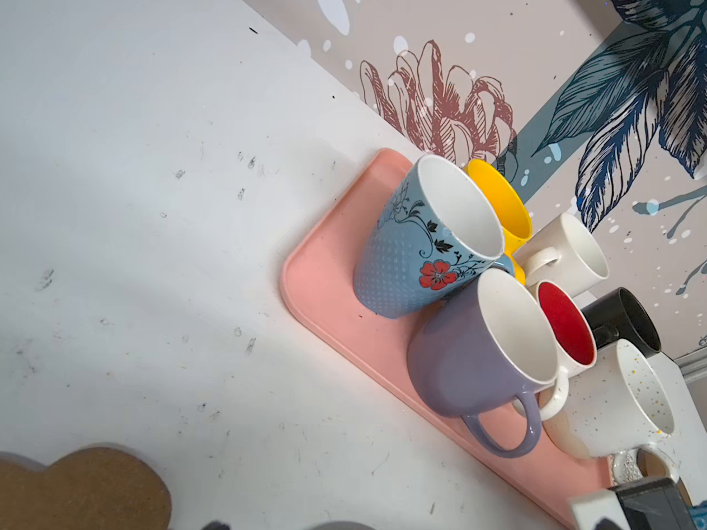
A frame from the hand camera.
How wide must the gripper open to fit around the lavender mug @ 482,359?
That'd be about 9.3 cm.
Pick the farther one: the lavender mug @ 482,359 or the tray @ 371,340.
The more distant is the tray.
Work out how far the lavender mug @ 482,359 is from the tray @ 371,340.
9.1 cm
